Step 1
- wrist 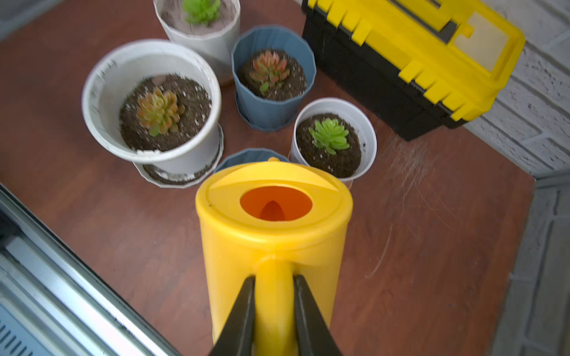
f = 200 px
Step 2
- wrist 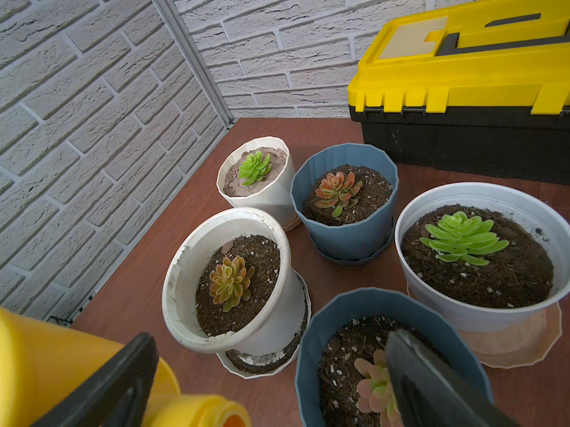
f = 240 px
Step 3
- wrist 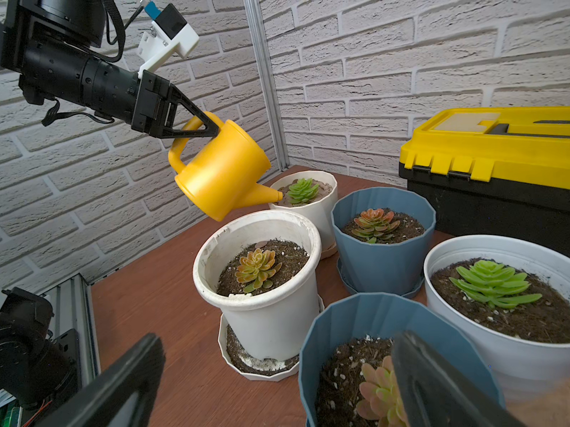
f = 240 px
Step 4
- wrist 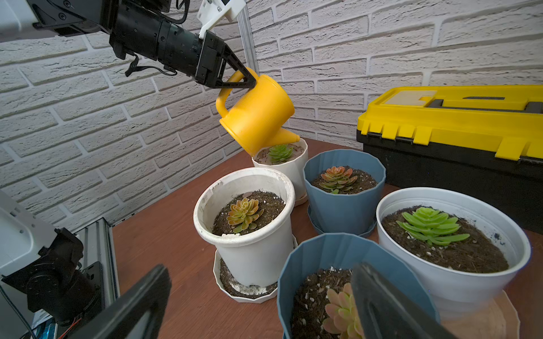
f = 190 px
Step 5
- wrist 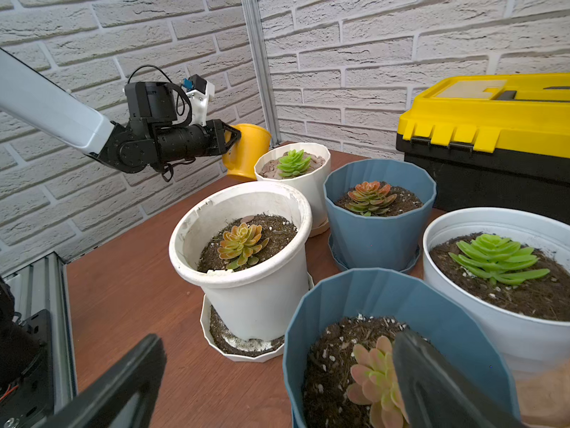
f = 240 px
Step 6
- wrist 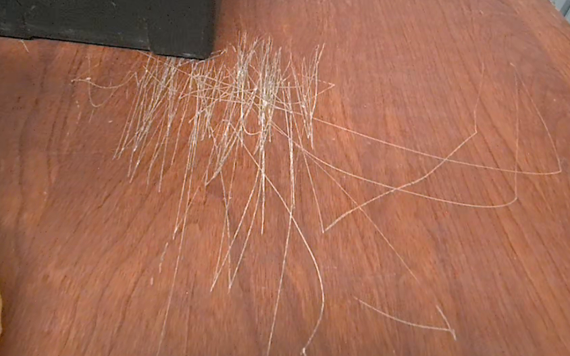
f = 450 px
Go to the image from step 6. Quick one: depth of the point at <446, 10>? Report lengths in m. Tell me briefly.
Estimated at 0.42 m.
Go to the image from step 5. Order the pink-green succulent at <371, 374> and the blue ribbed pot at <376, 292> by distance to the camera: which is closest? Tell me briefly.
The pink-green succulent, I think.
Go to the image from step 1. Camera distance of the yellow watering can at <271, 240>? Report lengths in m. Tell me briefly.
The camera is 0.07 m from the yellow watering can at <271, 240>.
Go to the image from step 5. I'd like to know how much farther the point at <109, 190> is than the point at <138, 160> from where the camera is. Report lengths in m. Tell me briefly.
Approximately 0.25 m.
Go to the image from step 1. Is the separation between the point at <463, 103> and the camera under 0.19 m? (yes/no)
No
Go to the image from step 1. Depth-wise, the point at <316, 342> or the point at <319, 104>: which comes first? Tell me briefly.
The point at <316, 342>.
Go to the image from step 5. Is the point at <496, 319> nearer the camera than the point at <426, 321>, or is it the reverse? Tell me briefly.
I'd say the point at <496, 319>.
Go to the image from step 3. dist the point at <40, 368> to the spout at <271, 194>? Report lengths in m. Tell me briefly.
Estimated: 0.40 m.
